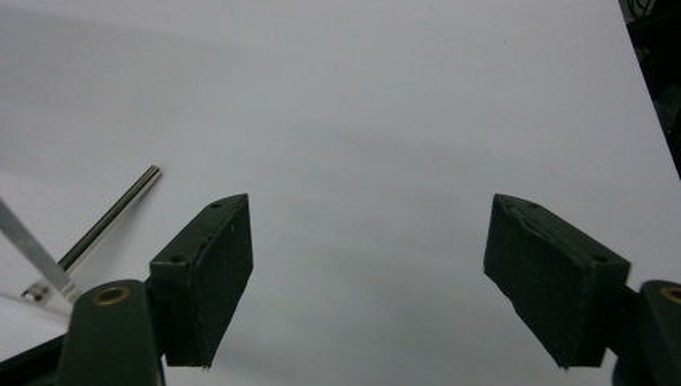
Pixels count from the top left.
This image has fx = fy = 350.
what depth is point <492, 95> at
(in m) 0.199m.
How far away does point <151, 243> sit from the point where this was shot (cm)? 14.5cm.
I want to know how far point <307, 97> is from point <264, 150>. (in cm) 4.3cm.
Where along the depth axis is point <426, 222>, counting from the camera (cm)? 15.3cm.
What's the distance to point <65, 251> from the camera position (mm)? 142mm.
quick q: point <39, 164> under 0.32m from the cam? Yes.
